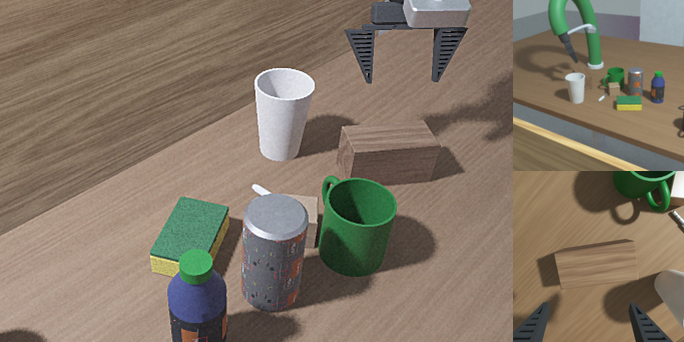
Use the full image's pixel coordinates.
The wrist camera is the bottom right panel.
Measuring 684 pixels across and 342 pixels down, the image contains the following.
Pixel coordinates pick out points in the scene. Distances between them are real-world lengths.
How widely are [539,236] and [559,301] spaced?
143mm

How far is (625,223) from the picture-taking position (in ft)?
0.827

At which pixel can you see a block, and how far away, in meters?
[597, 264], 0.197 meters

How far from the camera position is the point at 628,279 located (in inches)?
7.95

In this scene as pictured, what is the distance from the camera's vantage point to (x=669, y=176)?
0.160 meters

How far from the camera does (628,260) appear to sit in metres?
0.197

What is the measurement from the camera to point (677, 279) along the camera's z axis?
213 millimetres

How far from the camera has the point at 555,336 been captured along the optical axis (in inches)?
11.66

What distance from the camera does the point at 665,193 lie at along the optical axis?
17.3 cm

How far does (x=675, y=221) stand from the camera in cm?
25.2

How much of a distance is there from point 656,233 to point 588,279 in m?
0.156

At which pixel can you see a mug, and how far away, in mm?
(643,186), 179 mm

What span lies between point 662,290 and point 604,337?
0.557 feet

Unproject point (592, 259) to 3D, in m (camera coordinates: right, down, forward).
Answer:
(-0.009, 0.005, 0.196)

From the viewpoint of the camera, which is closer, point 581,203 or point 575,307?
point 581,203

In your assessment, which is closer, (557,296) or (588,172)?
(588,172)

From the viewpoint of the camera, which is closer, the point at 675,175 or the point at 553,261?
the point at 675,175

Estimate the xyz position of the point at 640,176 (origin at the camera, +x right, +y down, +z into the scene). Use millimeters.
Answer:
(49, -95, 160)

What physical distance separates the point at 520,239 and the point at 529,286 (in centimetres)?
10.0

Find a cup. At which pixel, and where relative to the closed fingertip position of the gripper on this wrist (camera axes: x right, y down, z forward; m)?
(682, 300), offset (0.115, 0.004, 0.039)
